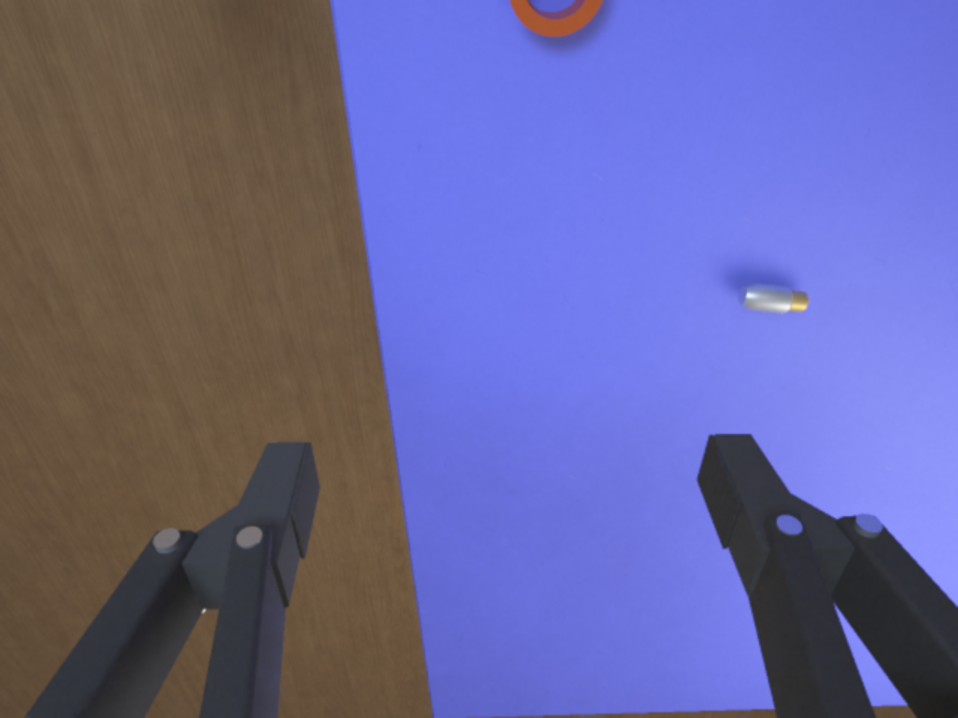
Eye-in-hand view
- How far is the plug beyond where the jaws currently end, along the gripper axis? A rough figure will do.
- ~25 cm
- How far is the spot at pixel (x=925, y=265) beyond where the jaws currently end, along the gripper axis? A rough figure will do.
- ~27 cm
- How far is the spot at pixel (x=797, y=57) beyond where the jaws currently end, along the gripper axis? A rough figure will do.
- ~27 cm
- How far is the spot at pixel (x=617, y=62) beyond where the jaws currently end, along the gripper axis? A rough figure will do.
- ~27 cm
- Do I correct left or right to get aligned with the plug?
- Right
